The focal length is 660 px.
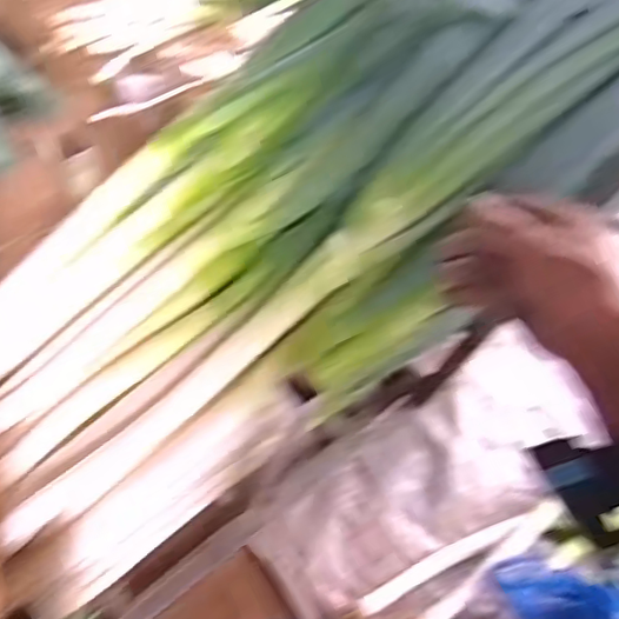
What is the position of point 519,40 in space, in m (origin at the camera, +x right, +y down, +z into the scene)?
(0.161, -0.213, 0.611)

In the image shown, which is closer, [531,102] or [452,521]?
[531,102]

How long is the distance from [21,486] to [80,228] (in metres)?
0.226

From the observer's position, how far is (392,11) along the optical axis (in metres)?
0.604

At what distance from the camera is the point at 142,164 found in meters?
0.580

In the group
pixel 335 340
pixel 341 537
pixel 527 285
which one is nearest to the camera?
pixel 527 285

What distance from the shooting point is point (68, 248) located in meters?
0.554

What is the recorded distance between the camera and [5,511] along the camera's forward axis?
453 millimetres

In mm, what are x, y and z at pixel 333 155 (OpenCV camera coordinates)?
(13, -125, 587)

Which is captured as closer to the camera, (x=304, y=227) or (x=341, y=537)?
(x=304, y=227)

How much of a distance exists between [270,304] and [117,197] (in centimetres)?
17.0

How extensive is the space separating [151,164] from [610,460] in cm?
41.5

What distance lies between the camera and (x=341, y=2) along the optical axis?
0.710 meters

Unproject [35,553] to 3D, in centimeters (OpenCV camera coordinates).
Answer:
(-21.2, 18.9, 46.4)

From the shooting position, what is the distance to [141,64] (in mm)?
1256

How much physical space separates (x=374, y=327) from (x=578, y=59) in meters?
0.274

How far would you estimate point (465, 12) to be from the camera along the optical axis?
61.7 centimetres

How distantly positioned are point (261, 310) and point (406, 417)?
462 mm

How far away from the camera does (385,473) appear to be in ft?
2.928

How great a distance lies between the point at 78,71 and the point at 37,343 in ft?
2.739

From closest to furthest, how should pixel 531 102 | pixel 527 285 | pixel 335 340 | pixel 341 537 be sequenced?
pixel 527 285 → pixel 335 340 → pixel 531 102 → pixel 341 537

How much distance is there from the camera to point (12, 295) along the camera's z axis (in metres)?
0.536

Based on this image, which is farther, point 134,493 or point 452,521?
point 452,521
